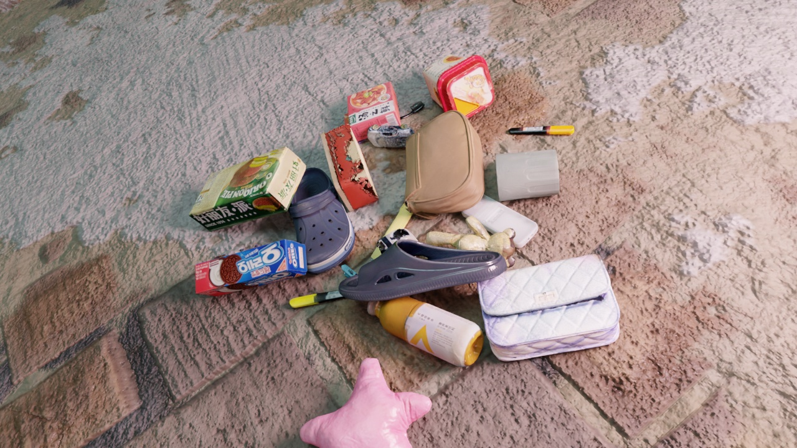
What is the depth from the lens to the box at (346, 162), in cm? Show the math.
Edges: (333, 128), (362, 207)
Real span parallel to the image plane ≈ 16.2 cm
Apparent span = √((362 − 333)² + (207 − 128)²) = 84 px
Focal length ≈ 570 px
Distance = focal length × real span ÷ apparent span = 570 × 16.2 ÷ 84 = 109.9 cm
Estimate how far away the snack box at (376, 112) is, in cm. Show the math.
Edges: (345, 122), (397, 103)
Real span parallel to the image plane ≈ 11.9 cm
Apparent span = √((397 − 345)² + (122 − 103)²) = 55 px
Distance = focal length × real span ÷ apparent span = 570 × 11.9 ÷ 55 = 123.3 cm
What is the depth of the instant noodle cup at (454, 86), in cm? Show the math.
Edges: (427, 86), (493, 86)
Real span parallel to the image plane ≈ 13.7 cm
Apparent span = 493 − 427 = 66 px
Distance = focal length × real span ÷ apparent span = 570 × 13.7 ÷ 66 = 118.3 cm
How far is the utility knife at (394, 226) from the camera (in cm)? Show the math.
Edges: (406, 204), (372, 259)
Real span parallel to the image plane ≈ 11.7 cm
Apparent span = √((406 − 372)² + (259 − 204)²) = 65 px
Distance = focal length × real span ÷ apparent span = 570 × 11.7 ÷ 65 = 102.6 cm
